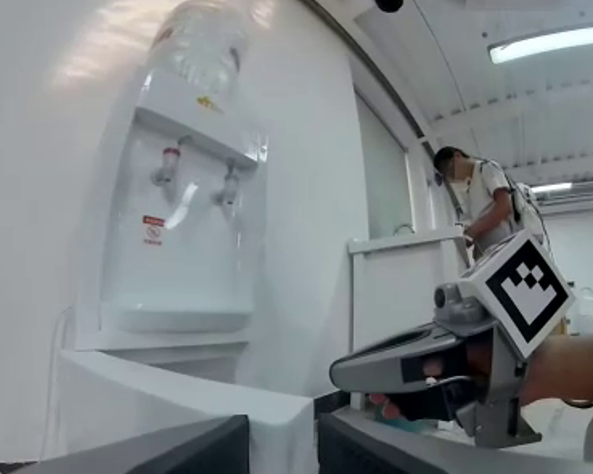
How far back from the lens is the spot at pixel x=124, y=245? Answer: 0.292 metres
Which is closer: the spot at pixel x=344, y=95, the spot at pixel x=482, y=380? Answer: The spot at pixel x=482, y=380
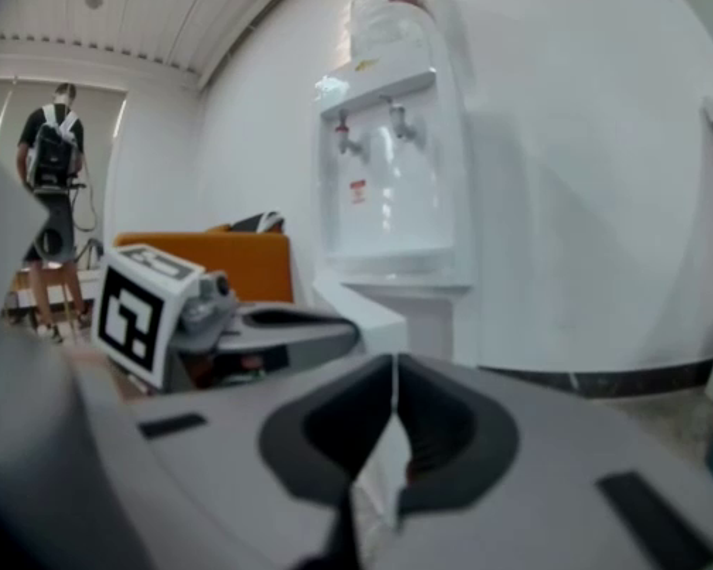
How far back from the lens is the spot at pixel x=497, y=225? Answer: 0.439 metres
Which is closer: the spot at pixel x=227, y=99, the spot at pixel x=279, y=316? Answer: The spot at pixel x=279, y=316
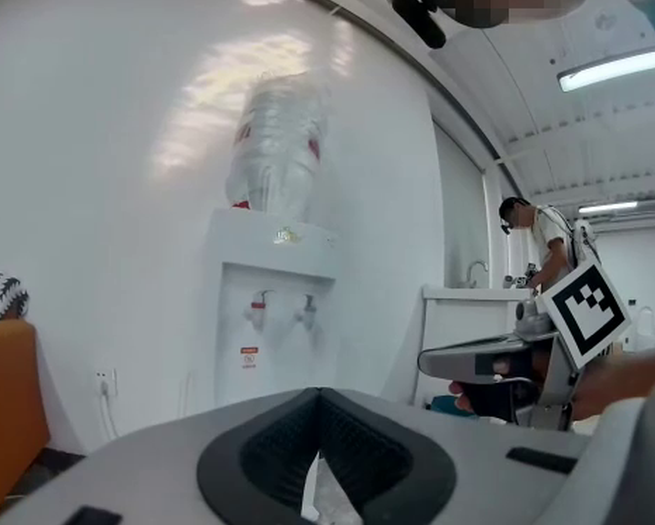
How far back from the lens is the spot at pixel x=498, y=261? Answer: 2.180 metres
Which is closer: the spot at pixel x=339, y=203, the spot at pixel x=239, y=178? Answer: The spot at pixel x=239, y=178
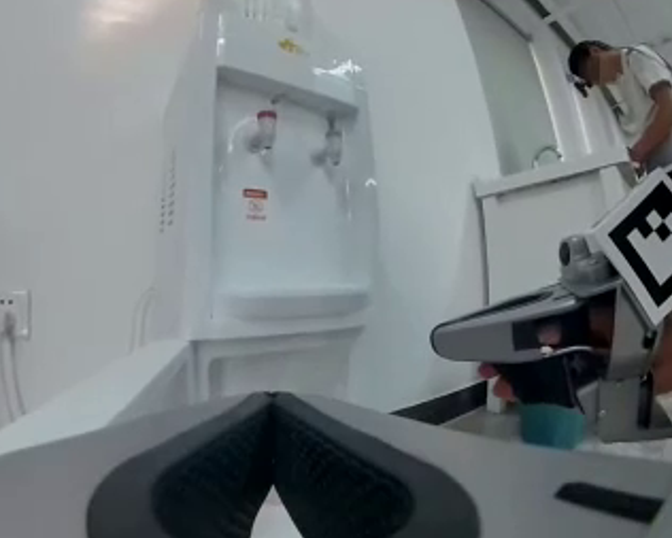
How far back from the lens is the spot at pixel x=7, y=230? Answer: 0.393 metres
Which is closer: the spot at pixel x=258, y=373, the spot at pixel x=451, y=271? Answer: The spot at pixel x=258, y=373
